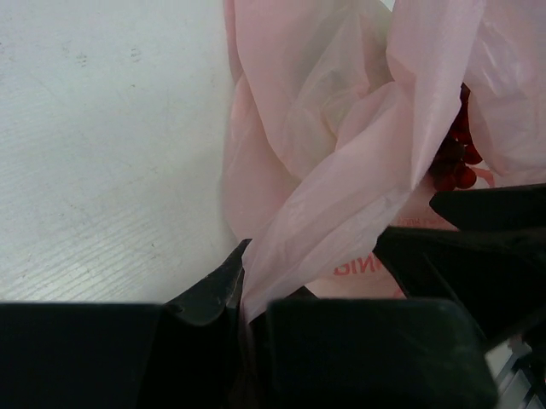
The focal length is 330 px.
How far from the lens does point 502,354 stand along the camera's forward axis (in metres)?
0.326

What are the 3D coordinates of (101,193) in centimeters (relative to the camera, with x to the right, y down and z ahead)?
(-11.2, -1.1, 22.2)

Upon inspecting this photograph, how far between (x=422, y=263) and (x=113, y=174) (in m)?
0.201

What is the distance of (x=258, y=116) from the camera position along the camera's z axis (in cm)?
27.4

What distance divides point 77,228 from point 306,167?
0.164 m

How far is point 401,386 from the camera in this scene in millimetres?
30

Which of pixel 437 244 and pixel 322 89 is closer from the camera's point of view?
pixel 437 244

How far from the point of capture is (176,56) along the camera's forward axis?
0.268 m

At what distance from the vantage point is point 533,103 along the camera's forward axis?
20.7 centimetres

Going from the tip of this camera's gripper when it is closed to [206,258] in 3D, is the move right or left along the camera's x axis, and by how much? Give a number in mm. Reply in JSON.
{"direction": "left", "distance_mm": 40}

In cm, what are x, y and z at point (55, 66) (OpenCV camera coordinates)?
(-15.0, -10.0, 23.1)

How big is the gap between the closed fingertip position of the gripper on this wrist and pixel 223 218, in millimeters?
105

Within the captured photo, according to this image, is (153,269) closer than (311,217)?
No

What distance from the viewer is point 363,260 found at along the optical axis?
0.286 m

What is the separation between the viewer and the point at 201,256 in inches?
9.34

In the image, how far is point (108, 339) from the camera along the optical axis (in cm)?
3.2

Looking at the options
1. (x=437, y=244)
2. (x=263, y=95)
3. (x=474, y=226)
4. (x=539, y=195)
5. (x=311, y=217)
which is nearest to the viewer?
(x=311, y=217)

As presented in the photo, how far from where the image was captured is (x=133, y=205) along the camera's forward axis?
228 mm

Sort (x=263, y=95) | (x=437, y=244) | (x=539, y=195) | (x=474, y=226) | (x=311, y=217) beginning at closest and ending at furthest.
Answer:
(x=311, y=217)
(x=437, y=244)
(x=539, y=195)
(x=474, y=226)
(x=263, y=95)

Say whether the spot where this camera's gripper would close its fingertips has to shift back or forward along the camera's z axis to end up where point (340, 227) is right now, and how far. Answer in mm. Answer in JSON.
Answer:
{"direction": "back", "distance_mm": 43}

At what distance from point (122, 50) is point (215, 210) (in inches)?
5.57

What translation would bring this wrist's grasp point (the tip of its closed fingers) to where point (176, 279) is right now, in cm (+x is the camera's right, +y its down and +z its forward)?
(-5.8, 3.0, 7.8)

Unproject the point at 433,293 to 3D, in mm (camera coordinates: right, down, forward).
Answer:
(82, 42, 165)

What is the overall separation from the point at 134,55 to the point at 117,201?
0.117 m

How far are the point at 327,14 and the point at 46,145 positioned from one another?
24.5 cm

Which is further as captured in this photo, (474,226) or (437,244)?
(474,226)
